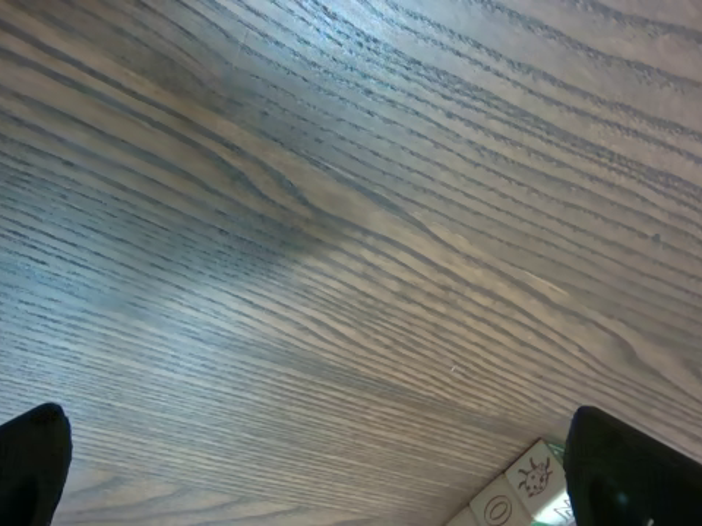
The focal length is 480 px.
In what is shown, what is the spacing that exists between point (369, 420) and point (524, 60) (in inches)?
6.36

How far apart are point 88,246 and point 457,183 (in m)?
0.126

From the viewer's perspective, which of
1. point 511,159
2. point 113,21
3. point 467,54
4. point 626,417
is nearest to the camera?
point 113,21

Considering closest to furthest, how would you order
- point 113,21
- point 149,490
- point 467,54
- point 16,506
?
point 16,506 < point 113,21 < point 467,54 < point 149,490

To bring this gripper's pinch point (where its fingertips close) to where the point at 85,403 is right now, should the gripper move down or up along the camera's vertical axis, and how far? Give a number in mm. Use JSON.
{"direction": "down", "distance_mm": 21}

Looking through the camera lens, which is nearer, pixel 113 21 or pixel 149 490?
pixel 113 21

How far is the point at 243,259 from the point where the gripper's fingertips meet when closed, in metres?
0.082

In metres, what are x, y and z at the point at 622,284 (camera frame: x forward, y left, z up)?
(0.223, -0.121, -0.010)

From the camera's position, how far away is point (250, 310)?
0.175 meters

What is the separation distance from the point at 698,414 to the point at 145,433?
316mm

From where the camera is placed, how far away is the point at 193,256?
157 millimetres

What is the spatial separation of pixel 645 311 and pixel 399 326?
127 millimetres

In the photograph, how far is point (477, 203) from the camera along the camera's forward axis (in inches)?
7.05

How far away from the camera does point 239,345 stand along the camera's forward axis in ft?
0.595

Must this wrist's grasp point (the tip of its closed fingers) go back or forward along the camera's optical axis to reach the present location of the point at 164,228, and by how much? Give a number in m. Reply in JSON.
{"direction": "forward", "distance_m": 0.055}

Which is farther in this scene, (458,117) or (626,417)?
(626,417)

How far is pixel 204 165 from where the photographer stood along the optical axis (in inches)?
5.63

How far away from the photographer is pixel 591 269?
21.3cm

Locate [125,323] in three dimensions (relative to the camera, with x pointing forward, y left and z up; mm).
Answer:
(162, 80, -22)

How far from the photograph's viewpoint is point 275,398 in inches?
7.90

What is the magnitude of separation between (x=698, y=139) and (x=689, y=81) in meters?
0.026

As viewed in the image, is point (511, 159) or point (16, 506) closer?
point (16, 506)

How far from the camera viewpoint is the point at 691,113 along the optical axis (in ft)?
0.608

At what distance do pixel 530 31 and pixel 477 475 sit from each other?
9.02 inches

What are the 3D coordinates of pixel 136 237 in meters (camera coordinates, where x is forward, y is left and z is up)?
(0.148, 0.069, 0.008)

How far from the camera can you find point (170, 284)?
0.160 metres

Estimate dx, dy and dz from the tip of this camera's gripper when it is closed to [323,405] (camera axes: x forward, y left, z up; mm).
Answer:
(117, 3, -30)
